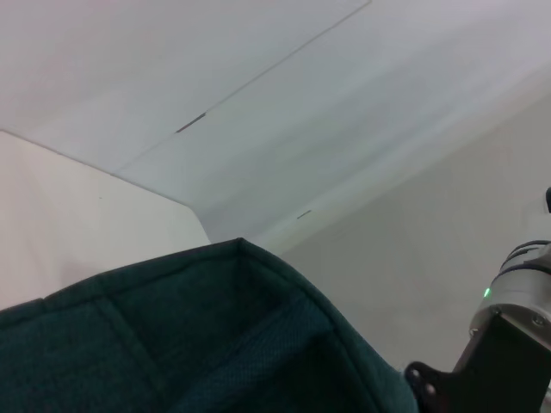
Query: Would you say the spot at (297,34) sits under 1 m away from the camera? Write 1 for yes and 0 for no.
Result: 1
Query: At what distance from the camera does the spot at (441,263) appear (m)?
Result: 1.603 m
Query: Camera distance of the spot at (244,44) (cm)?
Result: 56.1 cm
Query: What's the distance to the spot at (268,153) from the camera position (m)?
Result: 0.867 m
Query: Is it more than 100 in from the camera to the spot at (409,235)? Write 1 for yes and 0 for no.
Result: 0
